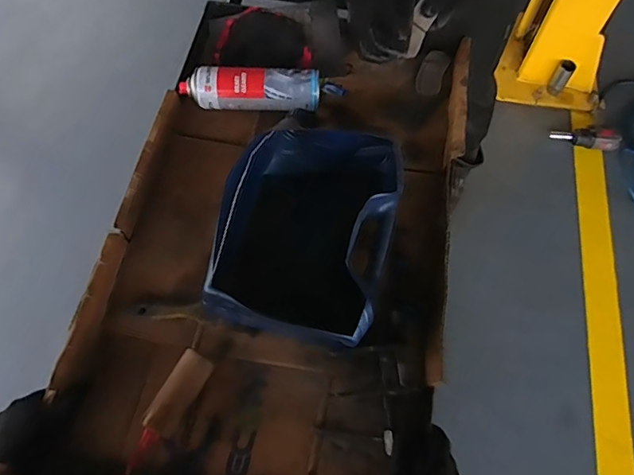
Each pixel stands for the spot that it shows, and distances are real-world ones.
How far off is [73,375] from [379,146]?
519mm

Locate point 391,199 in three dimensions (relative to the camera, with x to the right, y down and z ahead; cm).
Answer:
(10.2, -5.2, 65.8)

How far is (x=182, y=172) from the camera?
763mm

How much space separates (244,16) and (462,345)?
1337mm

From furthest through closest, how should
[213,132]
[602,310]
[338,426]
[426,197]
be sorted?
[602,310] → [213,132] → [426,197] → [338,426]

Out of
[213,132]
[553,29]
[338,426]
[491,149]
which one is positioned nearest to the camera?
[338,426]

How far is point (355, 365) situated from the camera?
687 mm

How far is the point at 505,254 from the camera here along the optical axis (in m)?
1.79

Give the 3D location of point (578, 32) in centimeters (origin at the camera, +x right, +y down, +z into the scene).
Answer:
(91.8, -72.0, 167.6)

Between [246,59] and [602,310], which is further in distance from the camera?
[602,310]

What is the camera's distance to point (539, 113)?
1868mm

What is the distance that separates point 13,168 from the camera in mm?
1851

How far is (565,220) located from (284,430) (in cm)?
145.0

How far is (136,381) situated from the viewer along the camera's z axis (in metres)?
0.64

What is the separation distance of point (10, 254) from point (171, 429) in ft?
5.18

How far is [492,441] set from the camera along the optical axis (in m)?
1.52

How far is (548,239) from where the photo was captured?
1703mm

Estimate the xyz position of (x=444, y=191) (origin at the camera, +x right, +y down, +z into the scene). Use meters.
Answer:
(0.188, -0.068, 0.709)

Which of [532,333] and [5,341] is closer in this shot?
[532,333]

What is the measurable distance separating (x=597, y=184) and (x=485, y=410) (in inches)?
34.61

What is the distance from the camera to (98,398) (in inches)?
24.22

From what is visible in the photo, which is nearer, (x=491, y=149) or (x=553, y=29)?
(x=553, y=29)

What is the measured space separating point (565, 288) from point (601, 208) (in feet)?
1.00
